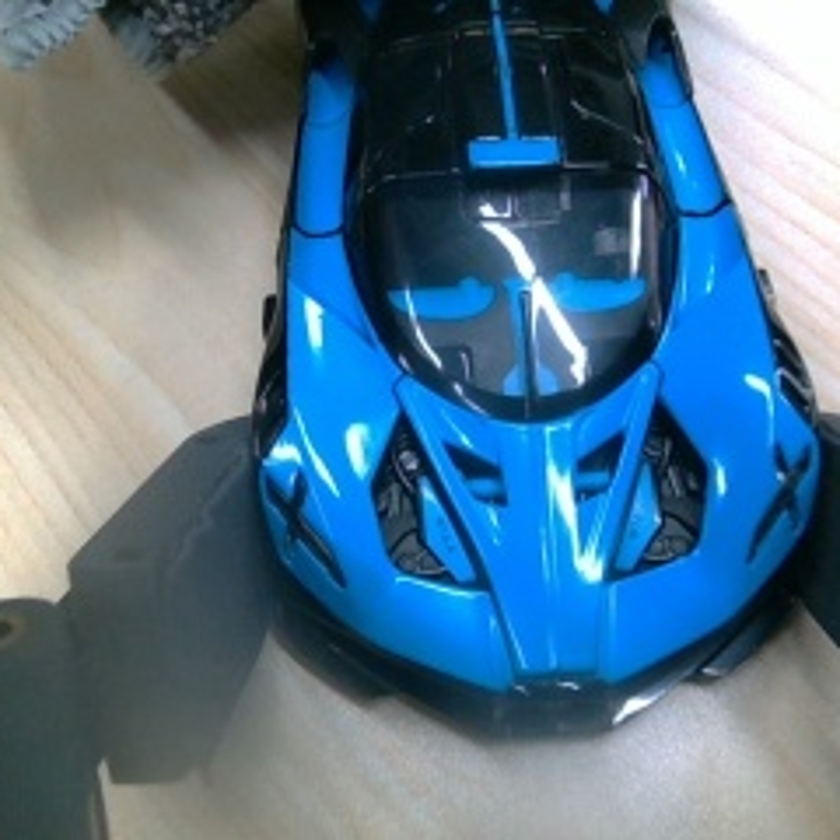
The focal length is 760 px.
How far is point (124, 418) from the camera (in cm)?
11.8
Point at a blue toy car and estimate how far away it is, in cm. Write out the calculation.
Location: (537, 446)
Edges: (264, 365), (803, 365)
Apparent size = 803 − 264 = 539 px
True size ≈ 5.9 cm
Distance from the camera = focal length × true size / apparent size = 760 × 5.9 / 539 = 8.3 cm
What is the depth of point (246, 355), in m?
0.12
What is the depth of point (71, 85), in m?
0.16
